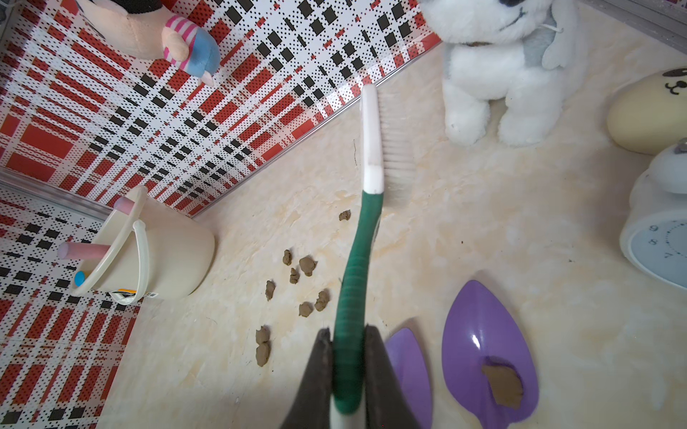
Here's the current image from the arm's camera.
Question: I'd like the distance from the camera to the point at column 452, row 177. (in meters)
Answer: 0.313 m.

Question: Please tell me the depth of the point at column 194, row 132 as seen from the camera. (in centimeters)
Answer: 59.7 cm.

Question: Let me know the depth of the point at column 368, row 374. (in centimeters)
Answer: 7.2 cm.

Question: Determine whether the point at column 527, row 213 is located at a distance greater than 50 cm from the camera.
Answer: No.

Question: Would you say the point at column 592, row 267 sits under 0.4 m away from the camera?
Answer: Yes.

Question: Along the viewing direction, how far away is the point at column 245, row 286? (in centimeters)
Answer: 46.0 cm.

